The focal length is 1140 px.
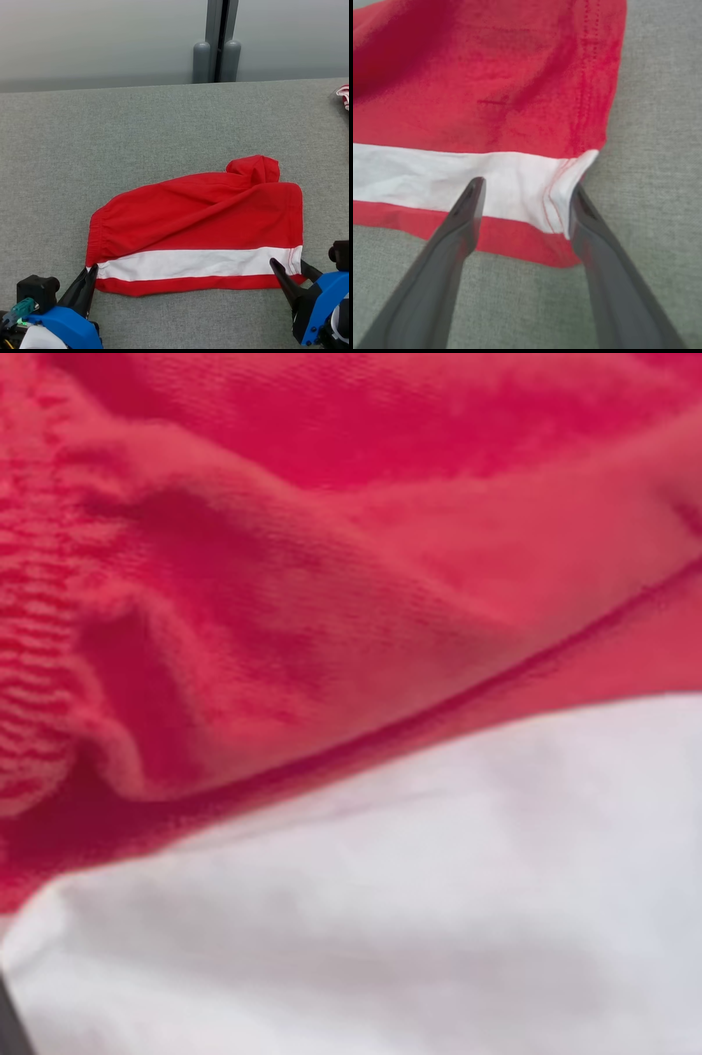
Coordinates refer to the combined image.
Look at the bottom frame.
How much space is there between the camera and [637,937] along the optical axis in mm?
133

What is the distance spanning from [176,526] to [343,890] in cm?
3.9

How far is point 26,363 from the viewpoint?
0.113m

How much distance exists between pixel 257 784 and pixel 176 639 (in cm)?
2.1

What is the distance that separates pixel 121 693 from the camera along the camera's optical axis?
0.364ft

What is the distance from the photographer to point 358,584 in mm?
119

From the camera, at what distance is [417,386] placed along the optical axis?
0.478 ft

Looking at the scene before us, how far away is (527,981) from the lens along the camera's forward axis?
0.125 m

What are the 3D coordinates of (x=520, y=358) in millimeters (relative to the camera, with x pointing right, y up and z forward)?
(18, 41, 159)

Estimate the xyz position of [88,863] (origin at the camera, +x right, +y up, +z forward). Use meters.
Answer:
(-0.025, -0.015, 0.114)

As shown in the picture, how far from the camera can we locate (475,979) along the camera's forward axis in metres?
0.123

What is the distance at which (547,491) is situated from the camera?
0.143m

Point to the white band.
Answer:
(642, 875)
